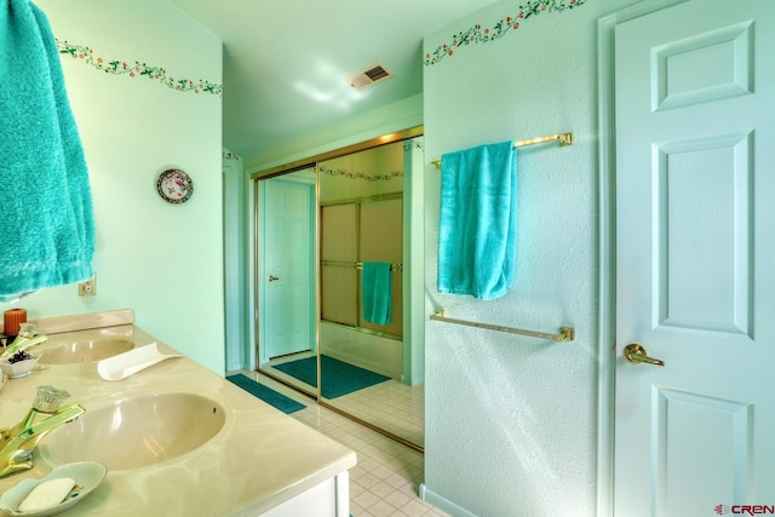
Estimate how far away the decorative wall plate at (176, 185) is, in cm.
202.9
